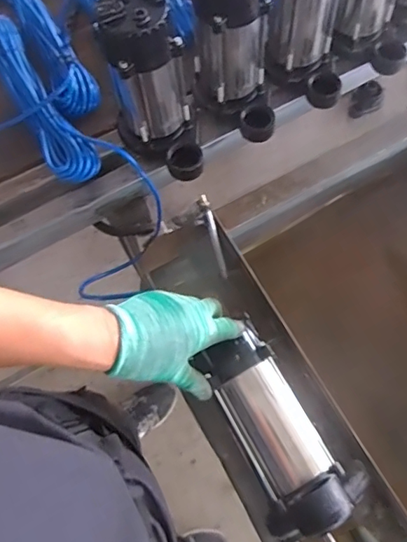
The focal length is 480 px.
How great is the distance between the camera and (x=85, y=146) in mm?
717

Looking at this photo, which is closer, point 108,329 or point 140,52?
point 108,329

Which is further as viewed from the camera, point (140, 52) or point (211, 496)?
point (211, 496)

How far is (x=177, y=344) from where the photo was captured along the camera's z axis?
1.579 feet

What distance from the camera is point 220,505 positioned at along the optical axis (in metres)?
1.283

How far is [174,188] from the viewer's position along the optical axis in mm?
1593

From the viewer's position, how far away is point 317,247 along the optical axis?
0.843m

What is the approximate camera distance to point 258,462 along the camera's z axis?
53.4 centimetres

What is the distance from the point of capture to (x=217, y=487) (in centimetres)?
130.2

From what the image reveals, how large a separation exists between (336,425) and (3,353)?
404 mm

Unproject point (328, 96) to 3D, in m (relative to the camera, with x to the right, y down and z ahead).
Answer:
(0.196, -0.272, 0.735)

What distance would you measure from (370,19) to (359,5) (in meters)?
0.036

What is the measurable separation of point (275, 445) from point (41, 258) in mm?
1185

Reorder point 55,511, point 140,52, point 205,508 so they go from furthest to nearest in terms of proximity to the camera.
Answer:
point 205,508 > point 140,52 > point 55,511

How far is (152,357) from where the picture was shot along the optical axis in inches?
18.74

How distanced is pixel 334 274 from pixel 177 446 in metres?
0.758

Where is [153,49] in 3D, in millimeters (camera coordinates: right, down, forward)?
(-59, -263, 569)

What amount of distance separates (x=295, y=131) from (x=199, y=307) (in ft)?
4.142

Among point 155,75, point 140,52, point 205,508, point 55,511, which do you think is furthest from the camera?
point 205,508

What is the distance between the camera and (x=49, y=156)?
72.1 centimetres

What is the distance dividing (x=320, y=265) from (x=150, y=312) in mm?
438

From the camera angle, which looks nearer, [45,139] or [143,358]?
[143,358]

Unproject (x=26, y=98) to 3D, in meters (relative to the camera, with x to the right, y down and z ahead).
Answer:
(-0.283, -0.278, 0.787)
